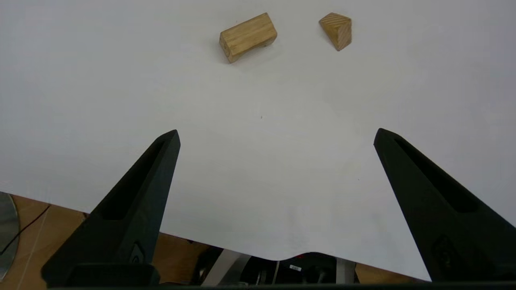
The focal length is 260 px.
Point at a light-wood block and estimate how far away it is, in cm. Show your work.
Pixel: (253, 34)
Endpoints: (241, 23), (253, 48)
Apparent span = √((253 - 241)² + (48 - 23)²) = 28 px
Physical span ≈ 3.0 cm
Distance from the camera = focal length · physical span / apparent span = 260 · 3.0 / 28 = 27.9 cm
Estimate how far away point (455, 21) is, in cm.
38.1
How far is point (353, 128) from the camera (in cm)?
34.8
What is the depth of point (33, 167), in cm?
27.2
